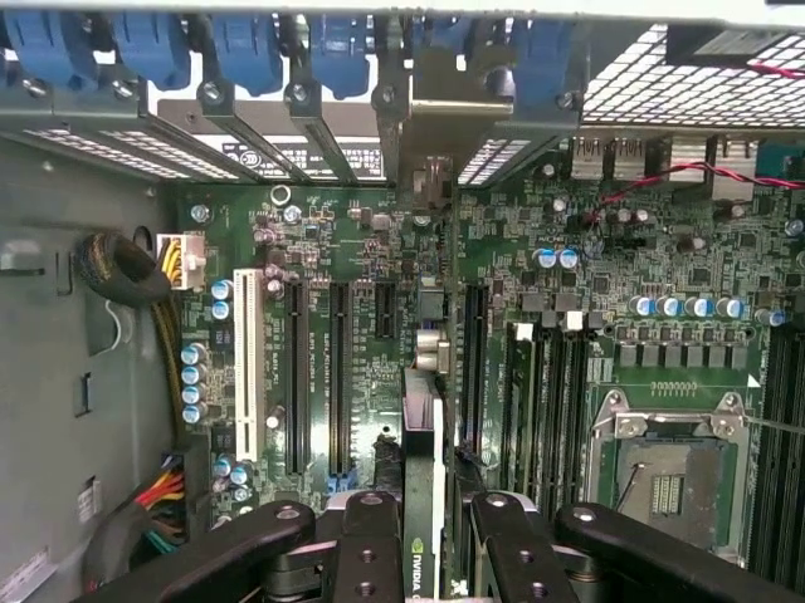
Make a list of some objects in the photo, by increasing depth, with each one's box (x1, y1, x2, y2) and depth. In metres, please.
blue plastic latch: [213, 14, 283, 97], 0.099 m
blue plastic latch: [509, 19, 574, 113], 0.099 m
blue plastic latch: [4, 10, 98, 92], 0.100 m
blue plastic latch: [112, 11, 191, 90], 0.100 m
blue plastic latch: [308, 16, 369, 99], 0.103 m
blue plastic latch: [413, 16, 473, 54], 0.104 m
black cable bundle: [75, 232, 182, 436], 0.164 m
white pci slot: [233, 269, 265, 462], 0.213 m
black memory slot: [330, 283, 352, 474], 0.215 m
blue capacitor: [533, 247, 557, 269], 0.215 m
blue capacitor: [558, 249, 579, 270], 0.217 m
black memory slot: [375, 283, 396, 339], 0.217 m
blue capacitor: [211, 300, 230, 320], 0.219 m
blue capacitor: [180, 343, 208, 366], 0.221 m
blue capacitor: [181, 366, 206, 386], 0.221 m
black memory slot: [460, 285, 488, 457], 0.222 m
blue capacitor: [181, 383, 206, 405], 0.223 m
blue capacitor: [182, 403, 206, 425], 0.224 m
black memory slot: [284, 281, 311, 474], 0.226 m
green motherboard: [171, 178, 805, 560], 0.226 m

